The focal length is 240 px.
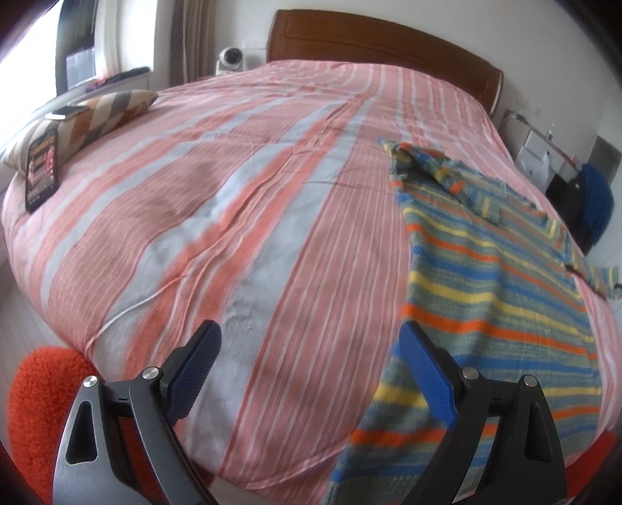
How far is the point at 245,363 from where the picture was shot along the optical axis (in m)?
0.118

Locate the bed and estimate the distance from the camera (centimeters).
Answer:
[233, 217], 18.8 centimeters

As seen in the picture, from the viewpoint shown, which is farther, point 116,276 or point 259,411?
point 116,276

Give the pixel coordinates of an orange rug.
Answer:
(42,392)

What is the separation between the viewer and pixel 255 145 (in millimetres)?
286

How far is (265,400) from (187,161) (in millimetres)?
261

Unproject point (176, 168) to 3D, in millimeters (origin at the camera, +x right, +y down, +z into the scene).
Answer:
(-149, -99, 229)

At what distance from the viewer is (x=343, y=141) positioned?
33.4cm

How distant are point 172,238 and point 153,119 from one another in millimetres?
403

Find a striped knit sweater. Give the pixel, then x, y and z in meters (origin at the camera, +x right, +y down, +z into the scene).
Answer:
(489, 279), at (0.160, 0.021, 0.168)

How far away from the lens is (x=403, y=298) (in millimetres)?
156

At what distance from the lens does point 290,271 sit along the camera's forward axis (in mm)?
159

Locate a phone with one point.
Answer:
(41, 171)

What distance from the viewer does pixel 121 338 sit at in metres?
0.111

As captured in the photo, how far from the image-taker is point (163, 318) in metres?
0.124

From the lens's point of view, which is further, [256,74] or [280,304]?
[256,74]

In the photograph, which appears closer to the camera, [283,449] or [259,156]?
[283,449]

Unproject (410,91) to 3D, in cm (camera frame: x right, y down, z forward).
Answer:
(60.0, -97.2, 107.3)

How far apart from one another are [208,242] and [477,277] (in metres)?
0.223

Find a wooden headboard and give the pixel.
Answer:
(380, 42)

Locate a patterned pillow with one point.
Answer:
(96, 121)

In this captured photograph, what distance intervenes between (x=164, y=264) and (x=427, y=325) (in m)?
0.183

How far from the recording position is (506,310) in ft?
0.499
